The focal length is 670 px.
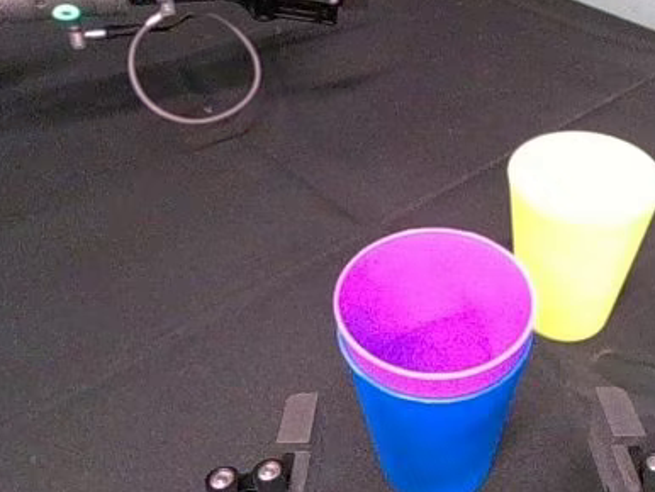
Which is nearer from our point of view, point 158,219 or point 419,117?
point 158,219

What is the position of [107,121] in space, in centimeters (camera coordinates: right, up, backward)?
(-15.4, 8.9, -49.3)

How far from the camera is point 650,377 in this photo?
0.283 meters

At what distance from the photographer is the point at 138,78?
537 millimetres

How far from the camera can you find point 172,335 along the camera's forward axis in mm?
336

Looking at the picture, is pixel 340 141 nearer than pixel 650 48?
Yes

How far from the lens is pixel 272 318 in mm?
337

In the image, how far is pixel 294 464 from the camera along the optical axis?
0.537 feet

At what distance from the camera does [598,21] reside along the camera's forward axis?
554 mm

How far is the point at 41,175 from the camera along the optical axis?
0.449m

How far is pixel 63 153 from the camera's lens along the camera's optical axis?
0.466 meters

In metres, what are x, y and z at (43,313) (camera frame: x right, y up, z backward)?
(-0.141, -0.033, -0.356)

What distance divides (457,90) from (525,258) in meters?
0.236

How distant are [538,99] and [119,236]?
29.6 centimetres

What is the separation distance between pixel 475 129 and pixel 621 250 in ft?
0.678

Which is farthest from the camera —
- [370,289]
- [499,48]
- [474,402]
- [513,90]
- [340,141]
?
[499,48]

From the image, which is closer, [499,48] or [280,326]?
[280,326]

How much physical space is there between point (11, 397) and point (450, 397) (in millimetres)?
216

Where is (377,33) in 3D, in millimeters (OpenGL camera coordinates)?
(44, 185, -570)

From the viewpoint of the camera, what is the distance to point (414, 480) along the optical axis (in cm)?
24.1

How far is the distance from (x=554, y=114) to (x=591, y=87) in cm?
5.0

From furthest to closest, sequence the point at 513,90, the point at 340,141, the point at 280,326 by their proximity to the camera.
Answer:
the point at 513,90 → the point at 340,141 → the point at 280,326

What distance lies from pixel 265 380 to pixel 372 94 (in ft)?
0.850
